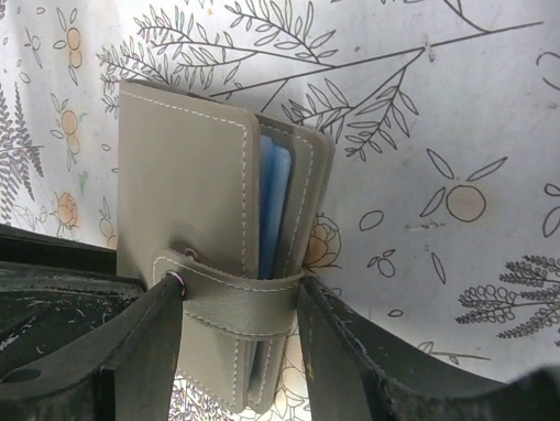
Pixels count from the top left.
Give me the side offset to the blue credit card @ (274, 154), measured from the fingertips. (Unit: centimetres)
Right by 1.0 cm
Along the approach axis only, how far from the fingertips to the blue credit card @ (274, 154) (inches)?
0.9 in
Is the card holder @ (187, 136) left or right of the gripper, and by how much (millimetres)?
Left by 16 mm
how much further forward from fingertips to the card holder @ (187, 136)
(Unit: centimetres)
3.4 cm
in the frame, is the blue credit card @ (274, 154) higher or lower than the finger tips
Higher
